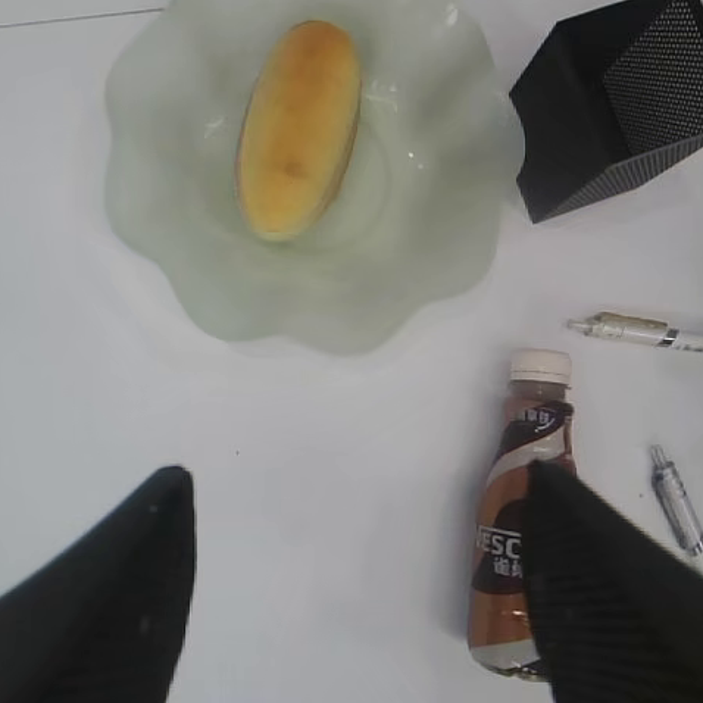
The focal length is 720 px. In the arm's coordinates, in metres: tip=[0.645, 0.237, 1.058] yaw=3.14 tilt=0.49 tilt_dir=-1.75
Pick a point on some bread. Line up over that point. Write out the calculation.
Bread: pixel (297, 136)
Spot straight below the gripper: (305, 438)
Offset right in the picture ≈ -0.007 m
Offset up in the picture ≈ 0.152 m
Picture right, in the arm's axes = (cos(yaw), sin(yaw)) = (cos(3.14), sin(3.14)) = (-1.000, 0.002)
Picture up, in the arm's axes = (-sin(yaw), cos(yaw)) = (-0.002, -1.000)
Move = offset right × picture right + offset up × picture up = -0.007 × (-1.000, 0.002) + 0.152 × (-0.002, -1.000) = (0.007, -0.152) m
New position = tip + move = (0.645, 0.237) + (0.007, -0.152) = (0.652, 0.085) m
Distance to move = √(0.007² + (-0.152)²) = 0.152 m
Lined up to begin with (within 0.02 m)? 0.152 ≥ 0.02, so no
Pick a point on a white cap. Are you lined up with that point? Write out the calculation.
White cap: pixel (537, 365)
Spot straight below the gripper: (305, 438)
Offset right in the picture ≈ 0.122 m
Offset up in the picture ≈ 0.041 m
Picture right, in the arm's axes = (cos(yaw), sin(yaw)) = (cos(3.14), sin(3.14)) = (-1.000, 0.002)
Picture up, in the arm's axes = (-sin(yaw), cos(yaw)) = (-0.002, -1.000)
Move = offset right × picture right + offset up × picture up = 0.122 × (-1.000, 0.002) + 0.041 × (-0.002, -1.000) = (-0.122, -0.041) m
New position = tip + move = (0.645, 0.237) + (-0.122, -0.041) = (0.523, 0.196) m
Distance to move = √((-0.122)² + (-0.041)²) = 0.129 m
Lined up (within 0.02 m)? 0.129 ≥ 0.02, so no
